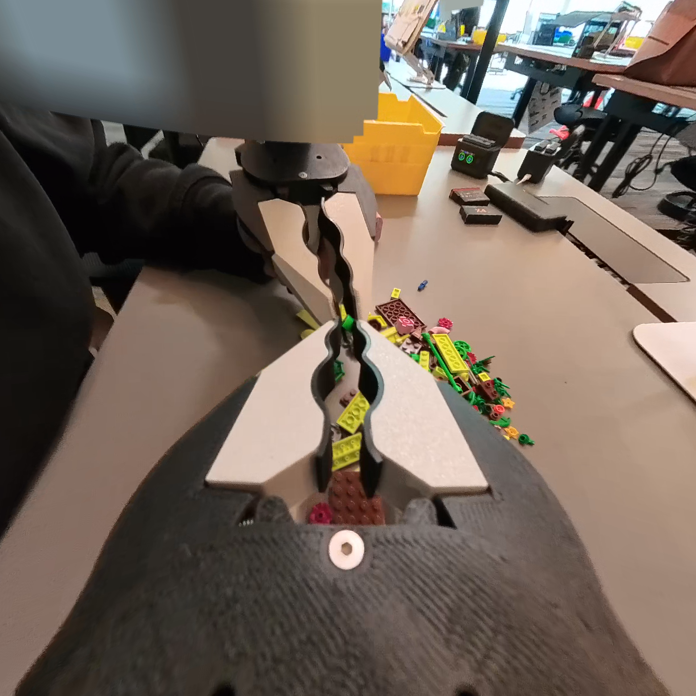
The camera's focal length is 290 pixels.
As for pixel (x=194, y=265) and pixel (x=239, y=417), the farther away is pixel (x=194, y=265).
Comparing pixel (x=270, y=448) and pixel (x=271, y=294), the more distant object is pixel (x=271, y=294).
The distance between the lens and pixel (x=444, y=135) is 0.693m.
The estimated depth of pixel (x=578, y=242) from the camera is 0.447m.
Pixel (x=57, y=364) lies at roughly 0.213m from the camera.
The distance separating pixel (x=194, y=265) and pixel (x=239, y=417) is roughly 0.315m.
